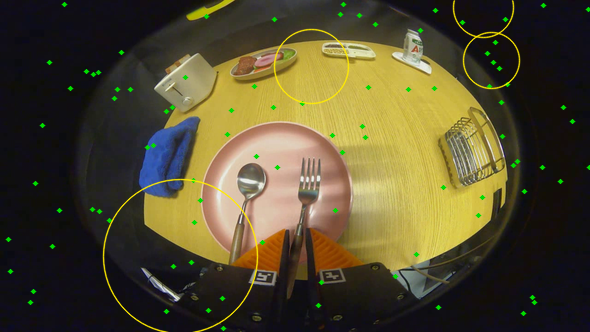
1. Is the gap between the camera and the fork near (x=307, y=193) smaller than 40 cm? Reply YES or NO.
YES
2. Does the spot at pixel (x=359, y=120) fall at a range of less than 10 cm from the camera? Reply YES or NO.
NO
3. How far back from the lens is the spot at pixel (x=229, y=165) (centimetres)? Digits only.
21.2
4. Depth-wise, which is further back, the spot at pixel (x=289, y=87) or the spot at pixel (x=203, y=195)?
spot at pixel (x=289, y=87)
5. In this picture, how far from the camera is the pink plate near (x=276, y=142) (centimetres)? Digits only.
20.7
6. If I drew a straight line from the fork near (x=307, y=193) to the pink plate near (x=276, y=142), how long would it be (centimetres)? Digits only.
9.4
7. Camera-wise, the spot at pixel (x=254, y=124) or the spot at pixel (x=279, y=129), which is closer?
spot at pixel (x=279, y=129)
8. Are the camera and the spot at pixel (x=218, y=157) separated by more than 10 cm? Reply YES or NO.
YES
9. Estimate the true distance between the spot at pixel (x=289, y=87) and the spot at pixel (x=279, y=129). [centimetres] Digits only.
15.0
